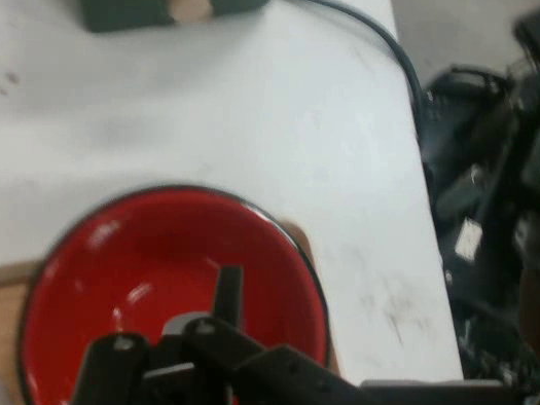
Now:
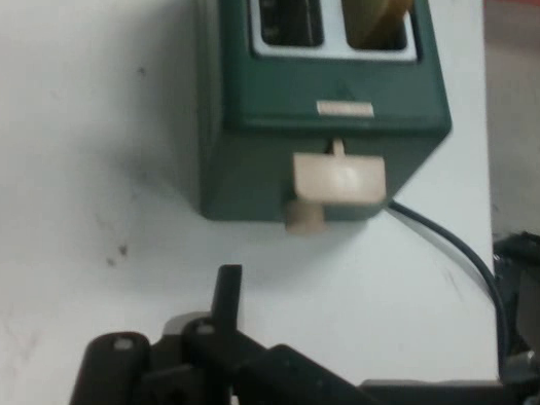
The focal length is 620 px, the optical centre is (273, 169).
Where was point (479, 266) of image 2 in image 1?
[385, 37]
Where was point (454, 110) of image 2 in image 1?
out of view
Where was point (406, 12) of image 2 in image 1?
out of view
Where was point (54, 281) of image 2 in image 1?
out of view
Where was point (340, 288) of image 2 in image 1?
[248, 80]
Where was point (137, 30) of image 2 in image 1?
out of view
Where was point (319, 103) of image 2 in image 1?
out of view
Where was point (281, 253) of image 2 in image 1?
[180, 57]
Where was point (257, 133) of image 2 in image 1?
out of view
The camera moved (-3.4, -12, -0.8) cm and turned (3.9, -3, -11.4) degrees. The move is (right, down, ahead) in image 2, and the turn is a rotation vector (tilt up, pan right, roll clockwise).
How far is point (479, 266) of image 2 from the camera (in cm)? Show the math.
In image 1: (385, 37)
Lens distortion: small
With the camera's turn undone = (385, 37) rotated by (-3.9, 3, 11.4) degrees = (437, 107)
Shift in y = 107 − 266 = -159 px
Pixels from centre = 107 − 169 = -62 px
Depth = (focal length × move down − pixels from centre × move ahead) ÷ shift = (620 × (-12) − (-62) × (-0.8)) ÷ (-159) = (-7440 − 49.6) ÷ (-159) = -7489.6 ÷ (-159) = 47.1 cm
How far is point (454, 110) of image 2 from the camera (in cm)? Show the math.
In image 1: out of view, so can't triangulate
Depth by eye ≈ 53.2 cm
